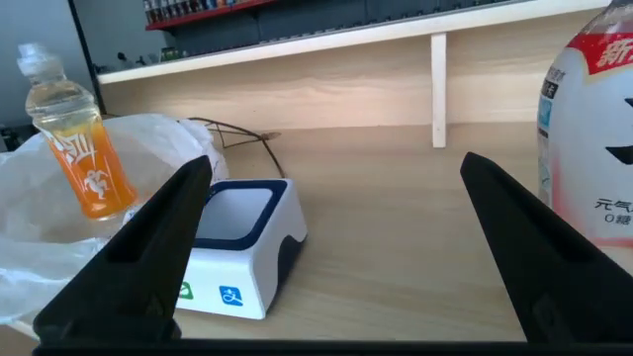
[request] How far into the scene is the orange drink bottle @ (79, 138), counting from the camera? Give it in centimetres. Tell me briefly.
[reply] From where the picture was taken, the orange drink bottle @ (79, 138) is about 39.4 cm away.
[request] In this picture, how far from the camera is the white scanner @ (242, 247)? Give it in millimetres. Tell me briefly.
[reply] From the lens, the white scanner @ (242, 247) is about 243 mm away.
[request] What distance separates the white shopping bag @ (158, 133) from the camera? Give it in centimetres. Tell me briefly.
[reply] The camera sees the white shopping bag @ (158, 133) at a depth of 50.5 cm.
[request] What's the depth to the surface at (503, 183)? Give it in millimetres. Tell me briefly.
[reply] Seen from the camera, the surface at (503, 183) lies at a depth of 97 mm.
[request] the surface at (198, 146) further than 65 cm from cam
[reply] no
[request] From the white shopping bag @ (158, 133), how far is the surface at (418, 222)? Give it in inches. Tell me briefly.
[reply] The Euclidean distance from the white shopping bag @ (158, 133) to the surface at (418, 222) measures 16.2 in.
